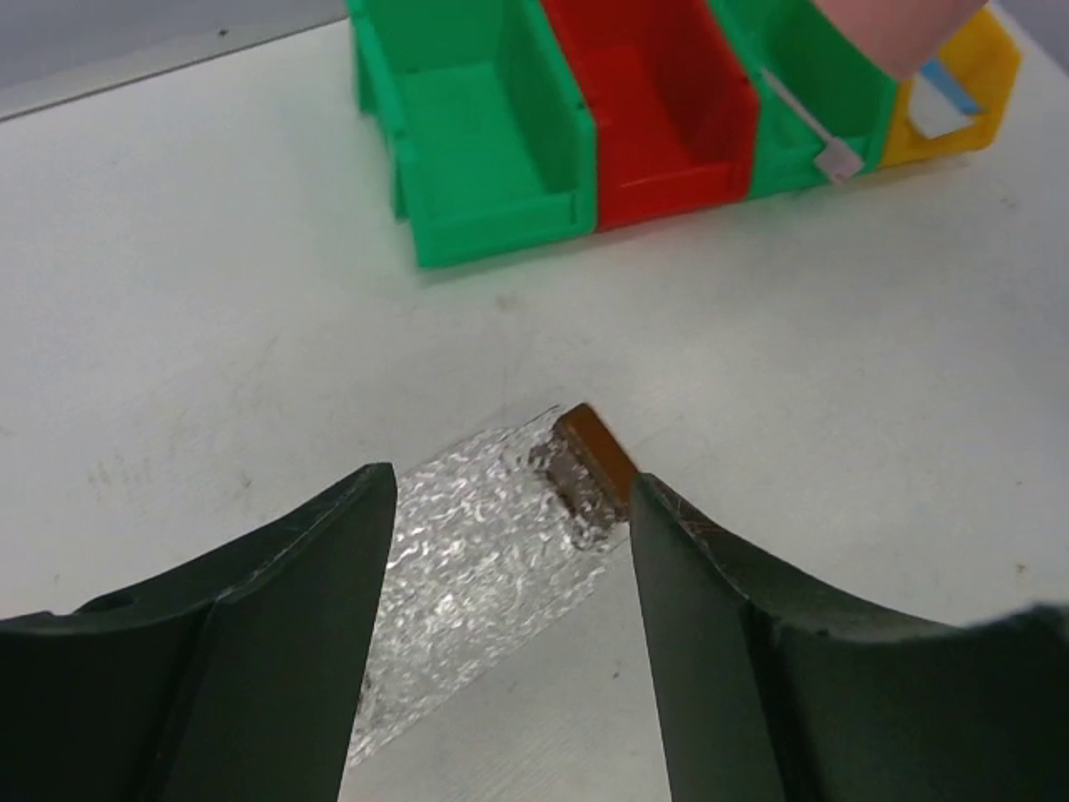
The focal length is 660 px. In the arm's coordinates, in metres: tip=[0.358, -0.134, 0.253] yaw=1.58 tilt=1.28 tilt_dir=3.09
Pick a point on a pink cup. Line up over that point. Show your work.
Pink cup: at (899, 34)
Where the gripper would land: (443, 595)
Offset right in the image ≈ 0.132 m
Offset up in the image ≈ 0.169 m
Image right, in the arm's axes = (cos(yaw), sin(yaw)) = (cos(1.58), sin(1.58)) = (-0.009, 1.000)
Image up, in the arm's axes = (-sin(yaw), cos(yaw)) = (-1.000, -0.009)
Move = offset right × image right + offset up × image up = 0.132 × (-0.009, 1.000) + 0.169 × (-1.000, -0.009) = (-0.170, 0.130) m
New position = tip + move = (0.358, -0.134) + (-0.170, 0.130) = (0.188, -0.004) m
Length of the move = √((-0.170)² + 0.130²) = 0.214 m
Already lined up (within 0.02 m)? 0.214 ≥ 0.02, so no
